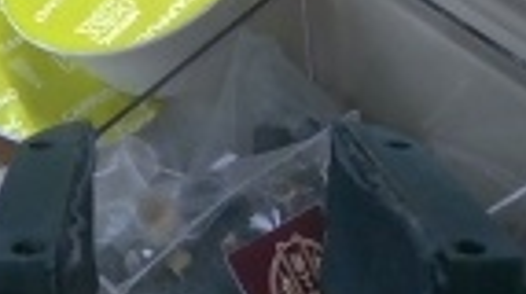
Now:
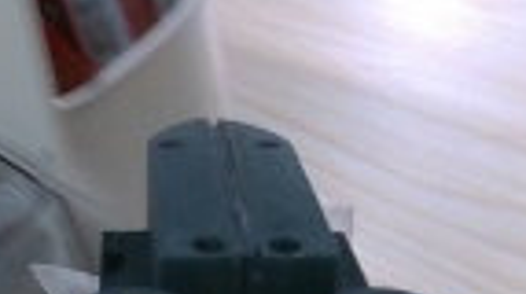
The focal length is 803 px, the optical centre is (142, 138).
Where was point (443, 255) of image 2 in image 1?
out of view
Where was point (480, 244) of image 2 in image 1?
out of view
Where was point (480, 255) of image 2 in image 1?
out of view
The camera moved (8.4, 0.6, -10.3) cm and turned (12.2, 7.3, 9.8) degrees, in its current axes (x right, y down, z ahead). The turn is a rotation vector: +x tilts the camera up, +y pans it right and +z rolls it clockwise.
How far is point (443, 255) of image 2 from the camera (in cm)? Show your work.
Match in image 1: out of view, so can't triangulate
Depth: about 29.4 cm
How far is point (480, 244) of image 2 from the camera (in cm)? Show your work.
Match in image 1: out of view, so can't triangulate
Depth: about 29.3 cm
